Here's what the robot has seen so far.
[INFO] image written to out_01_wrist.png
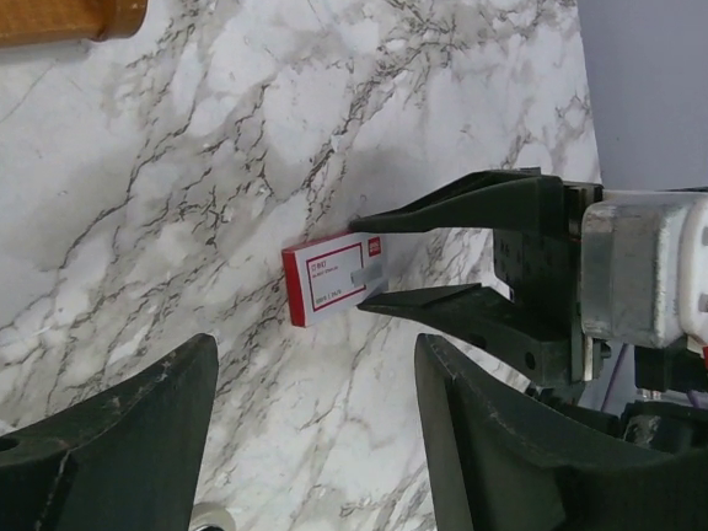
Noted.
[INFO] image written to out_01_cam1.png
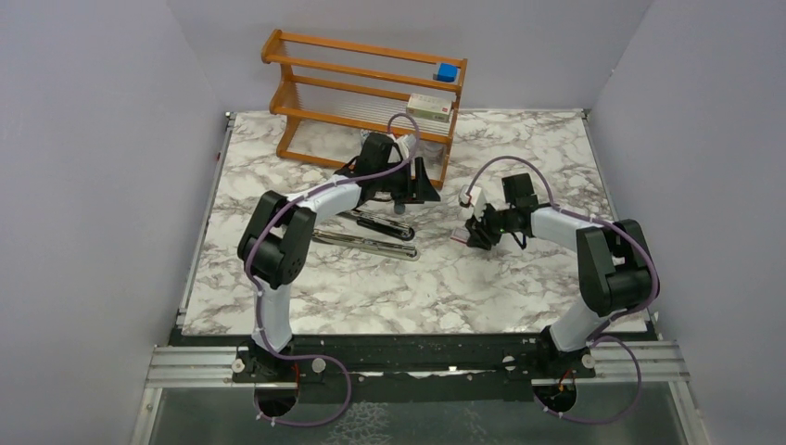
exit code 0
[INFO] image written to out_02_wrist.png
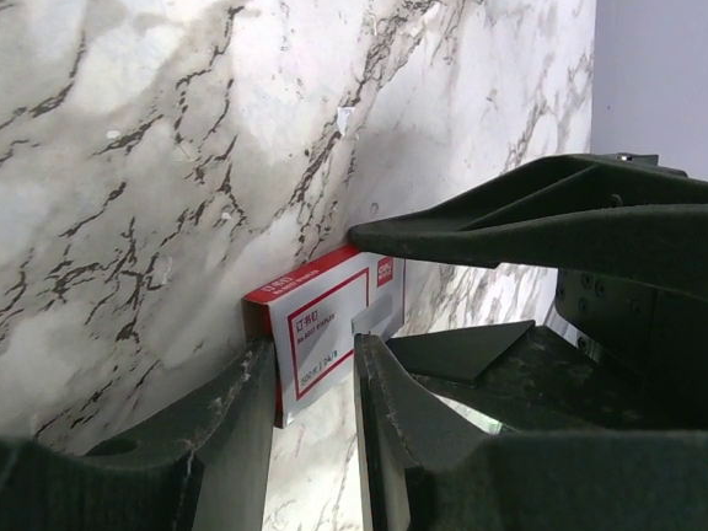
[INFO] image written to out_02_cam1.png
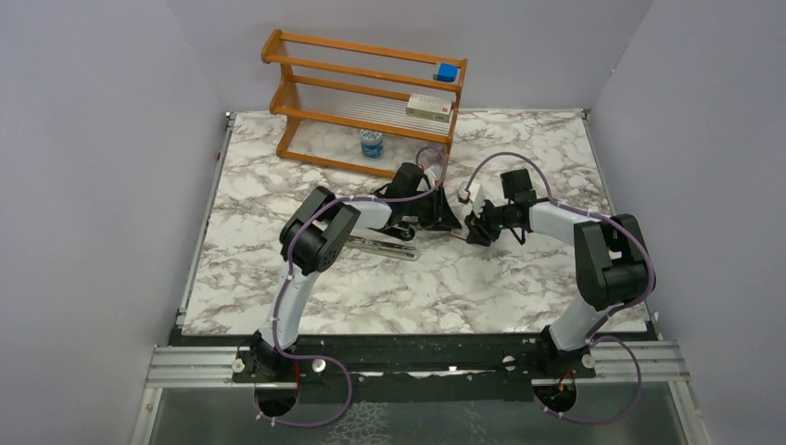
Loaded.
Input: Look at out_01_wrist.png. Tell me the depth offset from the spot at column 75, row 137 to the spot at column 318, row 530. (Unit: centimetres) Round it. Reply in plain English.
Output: Depth difference is 11 centimeters.
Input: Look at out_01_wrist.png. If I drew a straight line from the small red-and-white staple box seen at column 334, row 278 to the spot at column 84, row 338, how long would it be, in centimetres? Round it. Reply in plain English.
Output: I'd say 13 centimeters.
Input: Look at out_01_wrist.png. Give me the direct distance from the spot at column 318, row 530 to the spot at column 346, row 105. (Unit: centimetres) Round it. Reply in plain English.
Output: Around 24 centimeters.
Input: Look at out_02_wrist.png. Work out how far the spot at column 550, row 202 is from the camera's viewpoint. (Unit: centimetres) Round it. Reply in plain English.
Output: Maybe 17 centimeters.
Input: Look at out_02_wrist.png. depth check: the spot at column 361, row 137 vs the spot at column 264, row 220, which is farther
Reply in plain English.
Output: Farther: the spot at column 361, row 137
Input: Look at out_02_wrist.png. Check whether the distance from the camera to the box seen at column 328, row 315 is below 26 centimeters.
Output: yes
